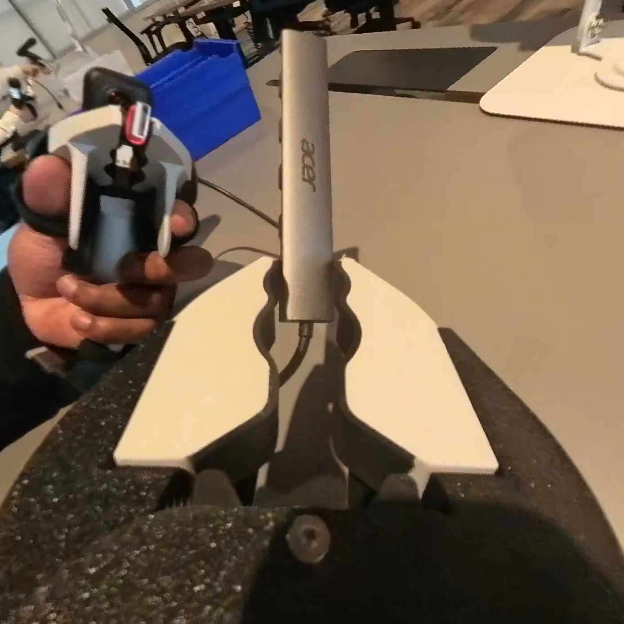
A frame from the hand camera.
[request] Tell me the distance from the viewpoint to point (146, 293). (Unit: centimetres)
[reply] roughly 21.4 cm
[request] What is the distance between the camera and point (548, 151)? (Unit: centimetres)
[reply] roughly 26.9 cm
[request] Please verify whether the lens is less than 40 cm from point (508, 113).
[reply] yes
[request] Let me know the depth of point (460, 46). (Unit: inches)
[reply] roughly 16.9 in
